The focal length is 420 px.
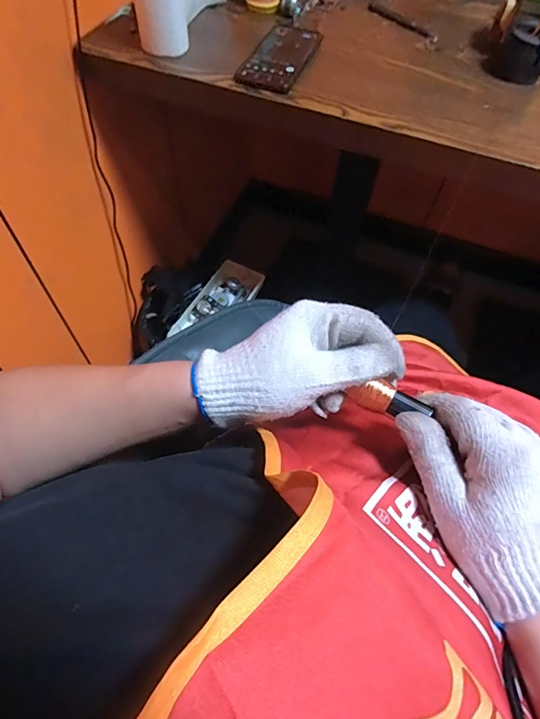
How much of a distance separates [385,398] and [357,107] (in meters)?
0.406

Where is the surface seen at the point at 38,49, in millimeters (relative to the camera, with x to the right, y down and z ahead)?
(-282, -377, 516)

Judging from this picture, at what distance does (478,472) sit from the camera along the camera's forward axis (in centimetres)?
26.3

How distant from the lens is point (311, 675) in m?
0.168

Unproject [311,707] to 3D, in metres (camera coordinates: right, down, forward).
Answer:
(0.016, 0.134, 0.163)

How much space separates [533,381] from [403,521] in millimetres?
1069

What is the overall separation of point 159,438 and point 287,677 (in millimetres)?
230

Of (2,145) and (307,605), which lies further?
(2,145)

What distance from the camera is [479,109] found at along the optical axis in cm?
54.3

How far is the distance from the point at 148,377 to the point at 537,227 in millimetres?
1026

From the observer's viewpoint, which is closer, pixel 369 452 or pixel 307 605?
pixel 307 605

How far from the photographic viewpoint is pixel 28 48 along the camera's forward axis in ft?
1.658

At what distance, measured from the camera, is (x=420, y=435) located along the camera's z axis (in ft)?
0.928

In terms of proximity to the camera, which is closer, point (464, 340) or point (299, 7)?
point (299, 7)

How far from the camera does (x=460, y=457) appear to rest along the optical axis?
0.911ft

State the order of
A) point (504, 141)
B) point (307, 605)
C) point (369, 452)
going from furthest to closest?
point (504, 141), point (369, 452), point (307, 605)

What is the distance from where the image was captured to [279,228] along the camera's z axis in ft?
4.243

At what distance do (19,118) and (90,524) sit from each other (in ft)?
1.828

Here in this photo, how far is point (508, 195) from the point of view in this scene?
3.259 ft

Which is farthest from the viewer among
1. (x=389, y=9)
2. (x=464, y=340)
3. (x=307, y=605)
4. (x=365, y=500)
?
(x=464, y=340)

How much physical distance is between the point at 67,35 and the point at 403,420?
621 millimetres

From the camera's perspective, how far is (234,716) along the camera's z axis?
14.7cm

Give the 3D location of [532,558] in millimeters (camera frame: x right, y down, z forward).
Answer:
(154, 117, 249)
